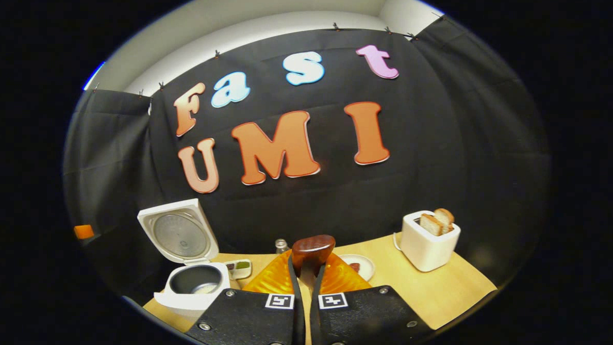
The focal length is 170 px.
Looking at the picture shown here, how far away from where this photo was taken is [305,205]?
683 millimetres

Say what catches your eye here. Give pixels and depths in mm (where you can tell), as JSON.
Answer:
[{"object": "tabletop", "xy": [436, 291]}, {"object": "wooden spoon", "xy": [310, 251], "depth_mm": 100}]

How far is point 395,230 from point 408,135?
507 mm

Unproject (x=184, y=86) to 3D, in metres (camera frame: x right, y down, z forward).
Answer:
(-0.716, -0.584, 0.637)

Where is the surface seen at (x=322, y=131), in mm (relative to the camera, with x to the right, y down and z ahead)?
(66, -186, 636)

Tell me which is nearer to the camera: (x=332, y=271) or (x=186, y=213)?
(x=332, y=271)

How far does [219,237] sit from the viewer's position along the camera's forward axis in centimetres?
75.1

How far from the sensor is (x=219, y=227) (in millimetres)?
739

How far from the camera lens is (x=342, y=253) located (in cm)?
58.4

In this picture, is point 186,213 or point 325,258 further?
point 186,213

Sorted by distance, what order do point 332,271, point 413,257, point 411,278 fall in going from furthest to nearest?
point 413,257 > point 411,278 > point 332,271

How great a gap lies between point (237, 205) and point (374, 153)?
65.9 cm

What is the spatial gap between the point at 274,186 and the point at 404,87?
810 millimetres

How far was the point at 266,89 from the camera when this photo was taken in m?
0.624

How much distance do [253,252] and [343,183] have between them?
2.014 feet

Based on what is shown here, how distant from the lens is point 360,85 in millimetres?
599

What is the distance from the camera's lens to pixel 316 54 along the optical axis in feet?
1.932

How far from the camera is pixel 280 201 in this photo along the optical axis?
688 millimetres
